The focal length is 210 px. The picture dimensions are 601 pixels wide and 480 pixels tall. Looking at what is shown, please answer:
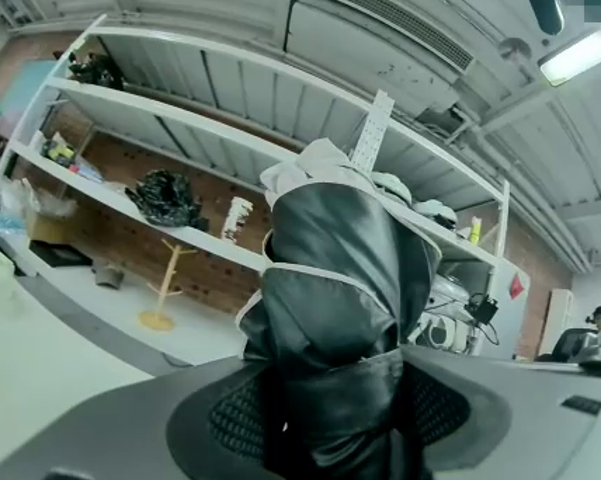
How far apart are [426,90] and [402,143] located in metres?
0.70

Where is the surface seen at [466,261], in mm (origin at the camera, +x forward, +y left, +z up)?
(1098, -1050, -139)

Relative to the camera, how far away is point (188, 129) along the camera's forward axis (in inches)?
35.85

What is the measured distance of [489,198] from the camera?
988mm

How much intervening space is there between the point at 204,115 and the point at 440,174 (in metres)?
1.63

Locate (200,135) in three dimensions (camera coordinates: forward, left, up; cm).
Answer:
(92.1, 48.2, 48.7)

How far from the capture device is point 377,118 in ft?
2.83

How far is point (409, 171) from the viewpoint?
1186 millimetres

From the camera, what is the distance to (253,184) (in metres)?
1.36

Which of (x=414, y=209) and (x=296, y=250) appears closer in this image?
(x=296, y=250)

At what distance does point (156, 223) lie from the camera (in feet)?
2.26

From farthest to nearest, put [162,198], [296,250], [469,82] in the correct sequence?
[469,82]
[162,198]
[296,250]

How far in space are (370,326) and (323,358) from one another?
0.078 feet

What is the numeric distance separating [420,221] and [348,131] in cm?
64.1

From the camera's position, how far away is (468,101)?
1.29m

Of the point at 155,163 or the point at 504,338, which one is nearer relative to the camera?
the point at 504,338

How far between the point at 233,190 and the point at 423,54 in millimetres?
1556

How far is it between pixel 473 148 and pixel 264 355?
2.11 metres

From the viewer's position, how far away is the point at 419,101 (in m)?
1.28

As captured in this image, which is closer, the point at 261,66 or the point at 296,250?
the point at 296,250

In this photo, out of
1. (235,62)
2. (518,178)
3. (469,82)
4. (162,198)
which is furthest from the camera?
(518,178)

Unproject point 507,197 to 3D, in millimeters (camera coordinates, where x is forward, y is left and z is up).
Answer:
(926, -1256, 276)

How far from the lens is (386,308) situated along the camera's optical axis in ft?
0.28
